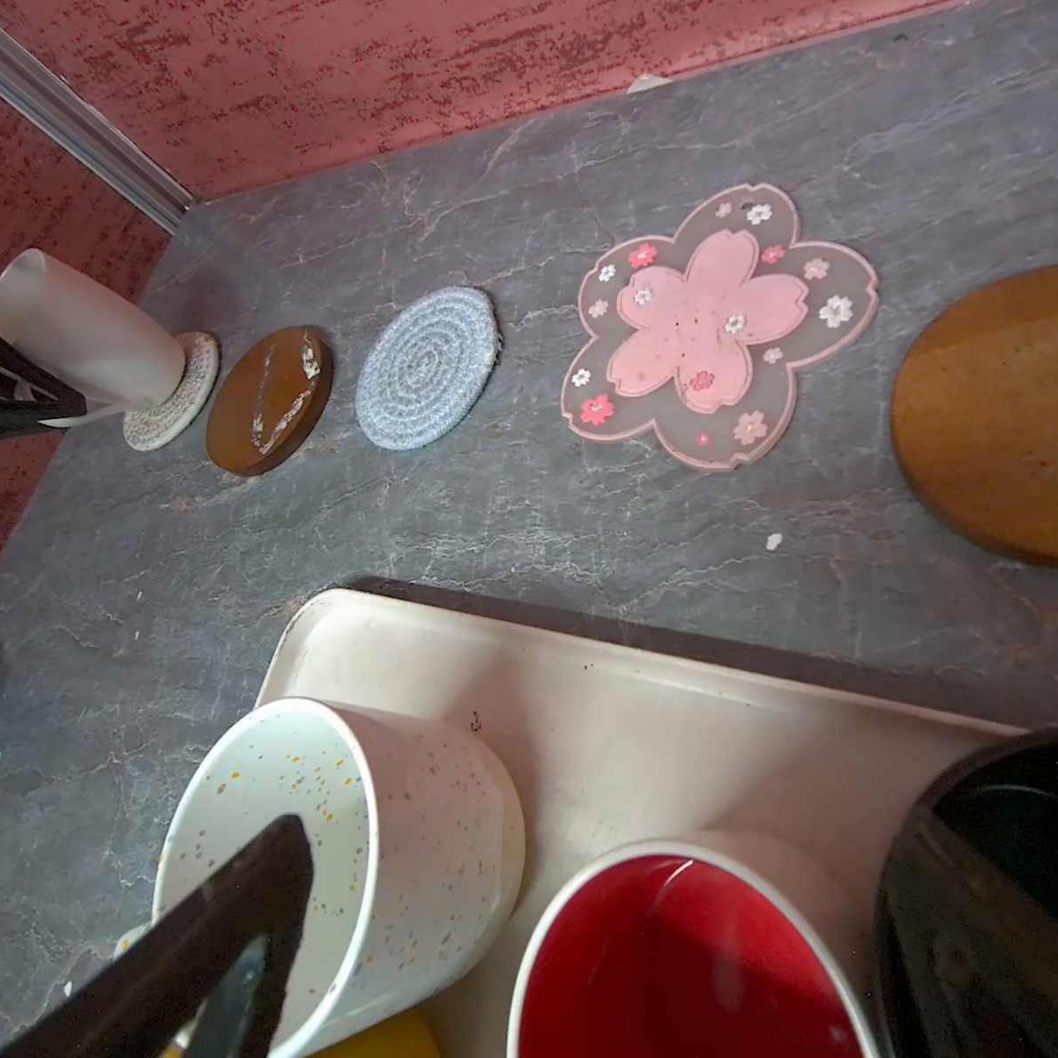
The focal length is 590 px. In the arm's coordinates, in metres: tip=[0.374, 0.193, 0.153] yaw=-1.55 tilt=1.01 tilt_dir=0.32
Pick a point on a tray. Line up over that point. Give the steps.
Tray: pixel (582, 698)
Spot straight below the gripper: (691, 854)
Gap right in the picture: about -0.067 m
Gap up in the picture: about 0.053 m
Picture right, in the arm's axes = (cos(yaw), sin(yaw)) = (cos(-1.55), sin(-1.55)) = (0.021, -1.000)
Picture up, in the arm's axes = (-sin(yaw), cos(yaw)) = (1.000, 0.021)
Move = gap right * picture right + gap up * picture up = -0.067 * (0.021, -1.000) + 0.053 * (1.000, 0.021) = (0.052, 0.068) m
Goal = tip + move = (0.374, 0.193) + (0.052, 0.068) = (0.426, 0.261) m
Distance to move = sqrt(0.052^2 + 0.068^2) = 0.086 m
Lined up before moving (within 0.02 m)? 0.086 >= 0.02, so no
